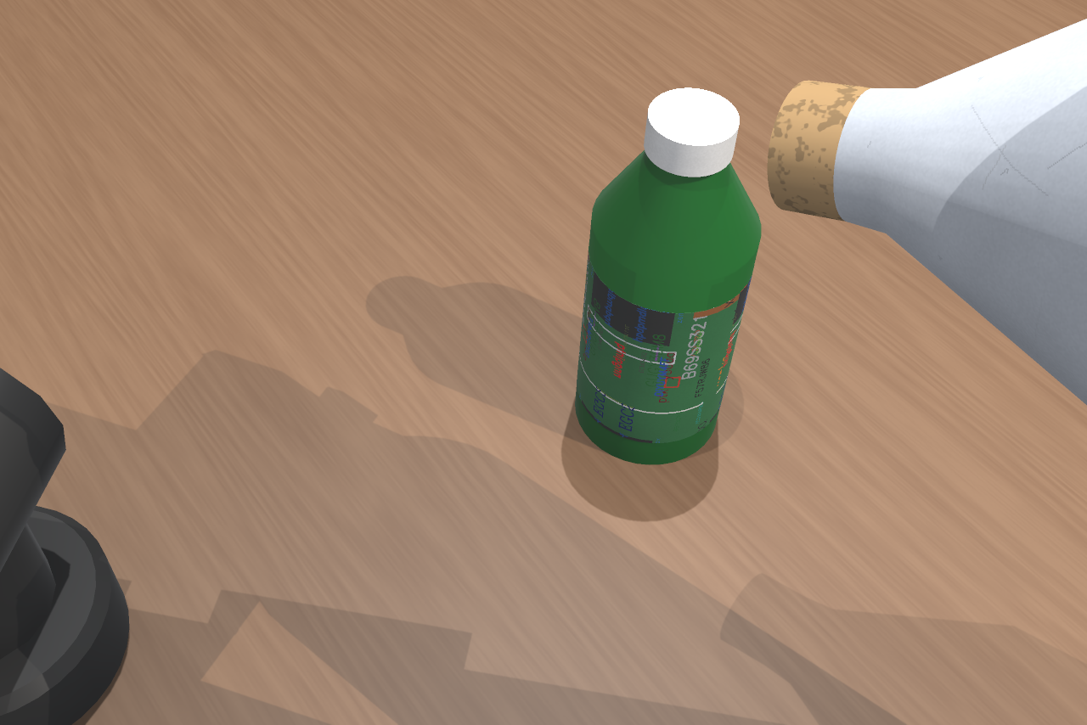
distance camera the bottle seen at (666, 284)
A: 403 mm
B: 1840 mm
C: 861 mm
A
distance camera the spot at pixel (962, 421)
A: 503 mm
B: 729 mm
A
distance camera the spot at pixel (346, 661)
A: 219 mm
B: 422 mm
B
distance camera the spot at pixel (79, 517)
A: 2205 mm
B: 208 mm
C: 1004 mm
D: 457 mm
D
distance camera the spot at pixel (677, 329)
A: 865 mm
B: 419 mm
B
distance camera the spot at pixel (44, 390)
A: 1986 mm
B: 497 mm
C: 248 mm
D: 993 mm
B
how far is it the bottle seen at (666, 284) to the spot at pixel (79, 517)
A: 158 mm
B: 66 mm
C: 244 mm
D: 102 mm
C
distance from camera to the spot at pixel (1052, 131)?
A: 103 mm
B: 210 mm
B
